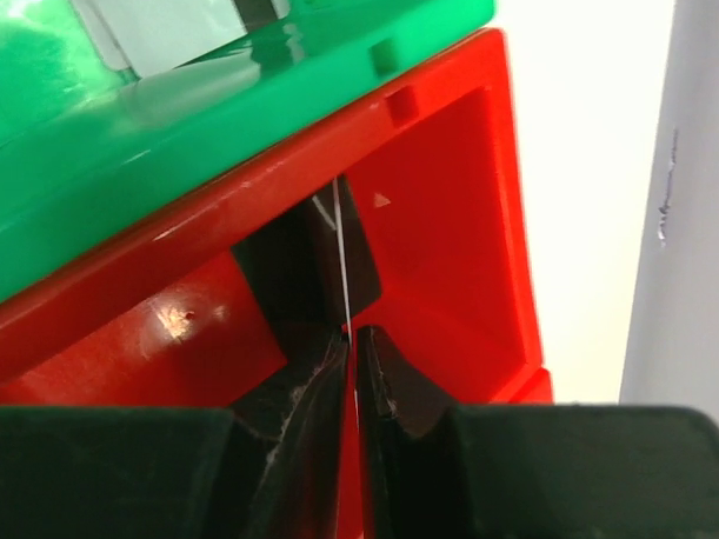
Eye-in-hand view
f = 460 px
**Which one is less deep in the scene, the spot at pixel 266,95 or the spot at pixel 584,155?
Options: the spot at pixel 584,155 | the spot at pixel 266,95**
the spot at pixel 266,95

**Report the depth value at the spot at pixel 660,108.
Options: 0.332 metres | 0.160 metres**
0.332 metres

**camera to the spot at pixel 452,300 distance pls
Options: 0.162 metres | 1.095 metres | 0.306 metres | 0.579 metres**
0.162 metres

